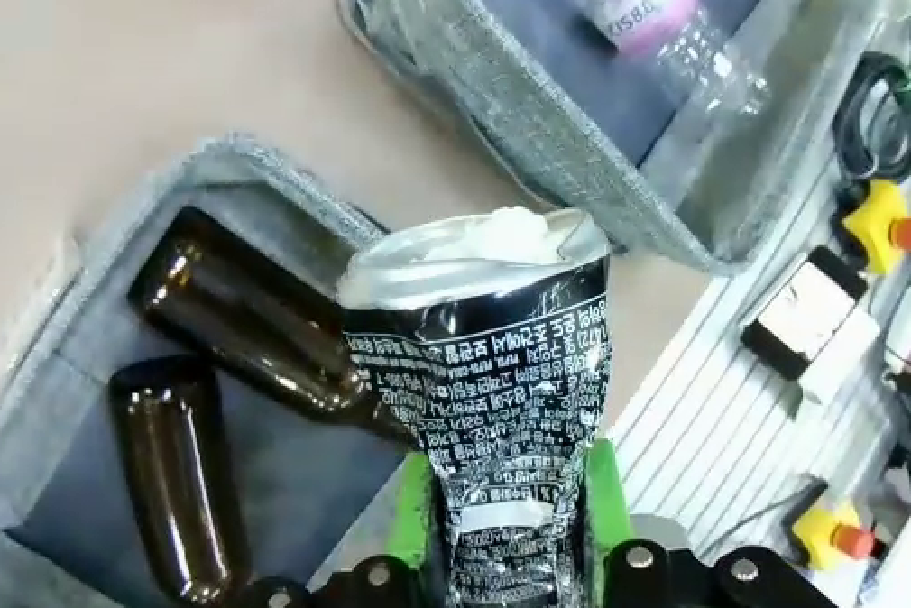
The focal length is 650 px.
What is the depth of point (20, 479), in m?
0.270
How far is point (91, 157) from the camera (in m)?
0.271
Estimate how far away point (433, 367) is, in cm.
11.5
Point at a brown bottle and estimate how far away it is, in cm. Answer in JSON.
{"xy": [206, 287], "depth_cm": 25.8}
